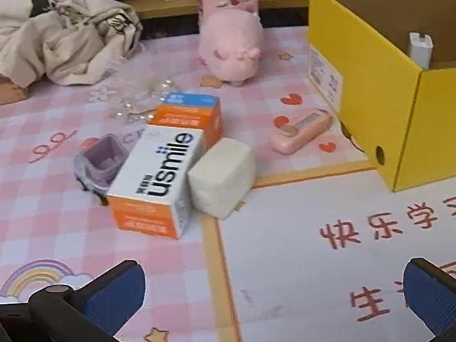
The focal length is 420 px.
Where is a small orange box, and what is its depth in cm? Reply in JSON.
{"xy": [189, 116], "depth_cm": 36.8}
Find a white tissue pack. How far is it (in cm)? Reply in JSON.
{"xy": [222, 184], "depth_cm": 30.8}
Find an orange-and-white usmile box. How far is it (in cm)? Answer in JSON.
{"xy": [158, 177], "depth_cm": 30.5}
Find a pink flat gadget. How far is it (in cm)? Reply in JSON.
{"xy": [300, 131], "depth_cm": 39.6}
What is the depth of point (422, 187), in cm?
36.1
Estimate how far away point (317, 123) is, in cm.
41.1
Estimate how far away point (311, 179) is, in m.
0.37
